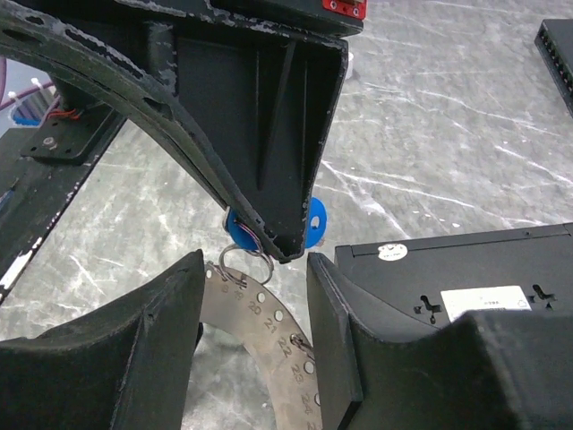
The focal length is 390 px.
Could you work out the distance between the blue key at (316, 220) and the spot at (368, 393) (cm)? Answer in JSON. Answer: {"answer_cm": 11.2}
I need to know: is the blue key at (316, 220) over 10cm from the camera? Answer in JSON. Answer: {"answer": true}
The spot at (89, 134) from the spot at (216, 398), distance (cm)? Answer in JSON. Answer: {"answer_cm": 29.3}
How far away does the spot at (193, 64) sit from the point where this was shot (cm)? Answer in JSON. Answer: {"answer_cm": 11.1}
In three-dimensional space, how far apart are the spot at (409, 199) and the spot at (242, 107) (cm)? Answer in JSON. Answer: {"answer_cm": 21.9}
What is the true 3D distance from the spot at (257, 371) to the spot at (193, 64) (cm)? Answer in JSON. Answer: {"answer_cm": 18.3}
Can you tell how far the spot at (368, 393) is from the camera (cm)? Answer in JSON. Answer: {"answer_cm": 5.7}
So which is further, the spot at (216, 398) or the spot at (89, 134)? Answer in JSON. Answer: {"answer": "spot at (89, 134)"}
